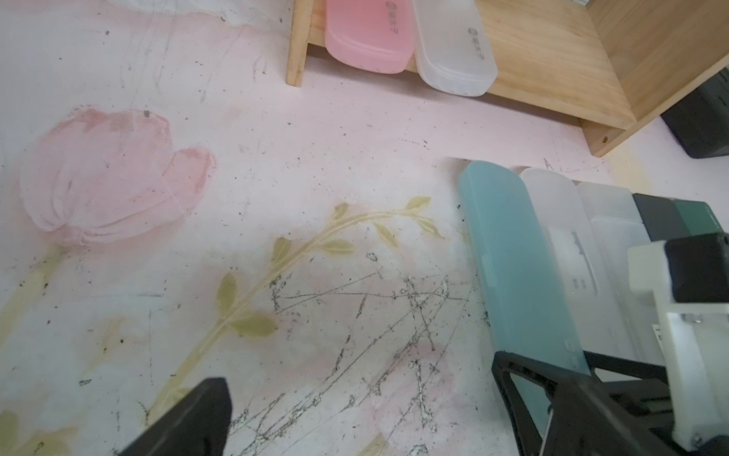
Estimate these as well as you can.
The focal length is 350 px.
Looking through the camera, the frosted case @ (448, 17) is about 30.8 centimetres away.
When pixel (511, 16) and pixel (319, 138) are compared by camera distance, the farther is pixel (511, 16).
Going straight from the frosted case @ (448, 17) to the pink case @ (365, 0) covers 8.3 centimetres.
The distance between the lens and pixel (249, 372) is 23.4 centimetres.
